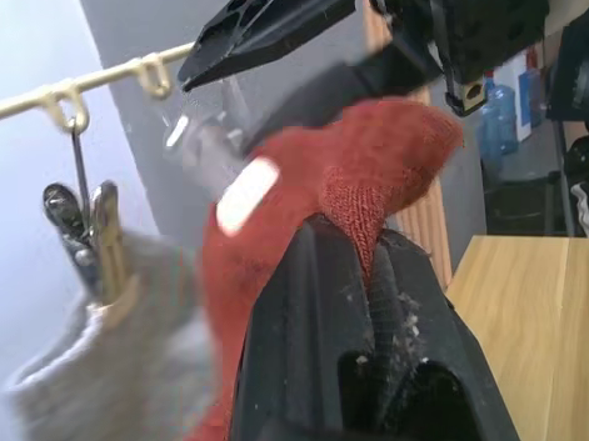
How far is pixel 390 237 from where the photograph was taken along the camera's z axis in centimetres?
8.3

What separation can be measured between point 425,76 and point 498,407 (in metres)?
0.129

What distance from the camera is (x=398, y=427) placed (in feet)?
0.204

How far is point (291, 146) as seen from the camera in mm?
112

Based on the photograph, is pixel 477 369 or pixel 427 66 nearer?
pixel 477 369

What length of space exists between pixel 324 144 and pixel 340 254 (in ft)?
0.118

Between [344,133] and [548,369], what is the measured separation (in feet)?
1.131

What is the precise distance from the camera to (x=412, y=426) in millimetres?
62

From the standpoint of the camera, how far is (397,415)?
0.203 feet

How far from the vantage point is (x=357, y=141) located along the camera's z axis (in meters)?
0.101

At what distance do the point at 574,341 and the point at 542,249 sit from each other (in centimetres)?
15.8

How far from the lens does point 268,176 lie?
0.374 feet

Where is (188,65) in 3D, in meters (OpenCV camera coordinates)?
(-0.029, -0.042, 0.130)

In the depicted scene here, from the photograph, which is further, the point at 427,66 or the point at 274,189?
the point at 427,66

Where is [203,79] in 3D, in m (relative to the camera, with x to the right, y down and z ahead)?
(-0.024, -0.036, 0.124)

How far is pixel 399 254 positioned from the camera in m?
0.078

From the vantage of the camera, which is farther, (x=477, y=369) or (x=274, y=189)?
(x=274, y=189)

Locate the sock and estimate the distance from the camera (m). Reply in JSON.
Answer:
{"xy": [315, 194], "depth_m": 0.098}
